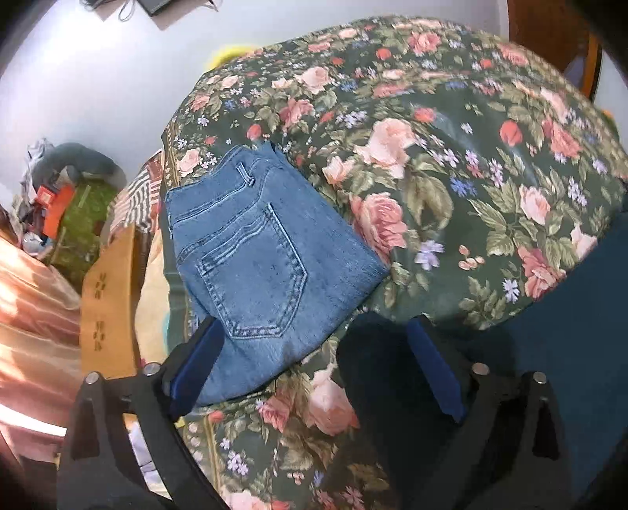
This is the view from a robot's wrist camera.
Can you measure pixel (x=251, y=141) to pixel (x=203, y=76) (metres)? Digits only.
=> 0.31
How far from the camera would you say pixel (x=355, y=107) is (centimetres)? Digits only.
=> 21
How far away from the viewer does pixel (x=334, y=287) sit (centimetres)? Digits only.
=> 17
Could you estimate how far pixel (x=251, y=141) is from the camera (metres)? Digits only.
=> 0.35
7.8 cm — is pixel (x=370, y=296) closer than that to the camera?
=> no
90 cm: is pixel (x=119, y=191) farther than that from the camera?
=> yes
